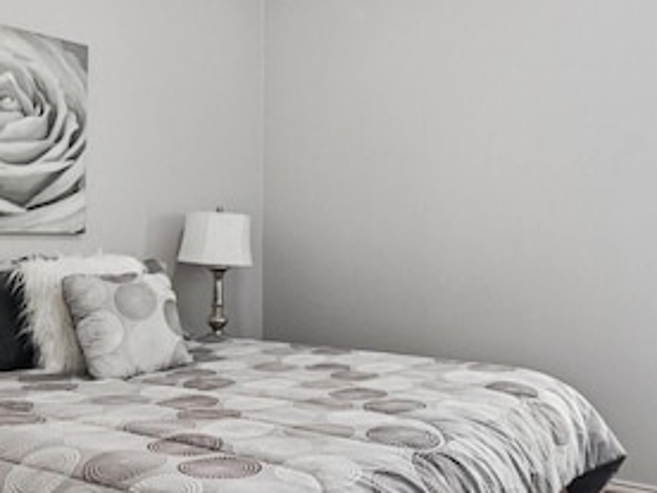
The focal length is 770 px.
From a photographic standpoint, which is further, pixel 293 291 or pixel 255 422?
pixel 293 291

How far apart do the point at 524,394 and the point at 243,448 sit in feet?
3.37

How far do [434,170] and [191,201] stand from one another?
1.27 metres

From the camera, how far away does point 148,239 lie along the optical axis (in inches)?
152

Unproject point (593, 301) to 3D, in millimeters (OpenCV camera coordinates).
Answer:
(1191, 245, 3362)

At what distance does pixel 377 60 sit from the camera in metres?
4.04

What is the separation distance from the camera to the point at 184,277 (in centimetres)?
408

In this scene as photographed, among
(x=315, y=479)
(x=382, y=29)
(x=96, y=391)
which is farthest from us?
(x=382, y=29)

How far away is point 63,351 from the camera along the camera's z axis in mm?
2738

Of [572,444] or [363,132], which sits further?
[363,132]

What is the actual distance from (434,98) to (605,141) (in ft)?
2.97

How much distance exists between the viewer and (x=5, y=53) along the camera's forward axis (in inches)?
127

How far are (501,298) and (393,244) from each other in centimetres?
66

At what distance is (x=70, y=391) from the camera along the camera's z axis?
2.41 metres

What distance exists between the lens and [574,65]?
3.39 meters

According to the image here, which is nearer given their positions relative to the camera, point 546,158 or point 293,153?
point 546,158

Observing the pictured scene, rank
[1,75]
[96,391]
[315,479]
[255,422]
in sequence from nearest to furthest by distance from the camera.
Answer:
[315,479] → [255,422] → [96,391] → [1,75]

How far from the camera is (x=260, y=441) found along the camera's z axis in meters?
1.81

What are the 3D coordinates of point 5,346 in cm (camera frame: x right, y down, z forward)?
(-108, 34, 269)

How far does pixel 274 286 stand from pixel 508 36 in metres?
1.89

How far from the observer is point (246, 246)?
3.86 meters

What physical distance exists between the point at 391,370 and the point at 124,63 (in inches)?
79.4

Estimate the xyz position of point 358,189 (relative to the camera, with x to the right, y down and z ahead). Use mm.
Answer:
(168, -305, 4112)
